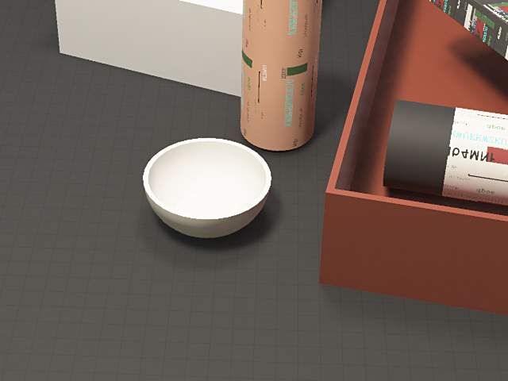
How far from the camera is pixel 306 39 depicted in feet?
2.732

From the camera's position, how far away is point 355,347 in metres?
0.749

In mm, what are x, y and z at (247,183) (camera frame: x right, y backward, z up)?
(-5, -842, 5)

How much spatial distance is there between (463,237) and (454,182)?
87 millimetres

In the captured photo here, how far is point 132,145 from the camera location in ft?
2.936

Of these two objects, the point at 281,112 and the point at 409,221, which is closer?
the point at 409,221

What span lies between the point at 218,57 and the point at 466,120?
204mm

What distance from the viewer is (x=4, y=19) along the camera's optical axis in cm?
102.0

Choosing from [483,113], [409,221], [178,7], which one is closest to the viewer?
[409,221]

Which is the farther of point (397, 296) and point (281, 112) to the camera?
point (281, 112)

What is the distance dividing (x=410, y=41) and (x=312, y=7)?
0.661 ft

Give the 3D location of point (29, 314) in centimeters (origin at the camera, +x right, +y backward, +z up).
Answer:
(-13.7, -76.4, -7.6)

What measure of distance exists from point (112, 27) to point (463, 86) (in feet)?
0.891

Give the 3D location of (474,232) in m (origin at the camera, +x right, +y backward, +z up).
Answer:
(0.130, -0.736, -0.025)

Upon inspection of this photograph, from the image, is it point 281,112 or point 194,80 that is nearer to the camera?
point 281,112

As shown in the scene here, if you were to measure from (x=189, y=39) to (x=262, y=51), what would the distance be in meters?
0.107

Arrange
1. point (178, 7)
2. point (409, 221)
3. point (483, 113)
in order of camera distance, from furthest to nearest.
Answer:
point (178, 7) > point (483, 113) > point (409, 221)

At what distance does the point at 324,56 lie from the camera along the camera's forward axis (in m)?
0.988

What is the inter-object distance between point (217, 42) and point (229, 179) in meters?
0.124

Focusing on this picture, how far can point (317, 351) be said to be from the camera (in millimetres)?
745

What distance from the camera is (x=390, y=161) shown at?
82.2 cm

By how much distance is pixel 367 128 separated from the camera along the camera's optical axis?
0.912 metres

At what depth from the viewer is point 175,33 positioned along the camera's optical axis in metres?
0.929
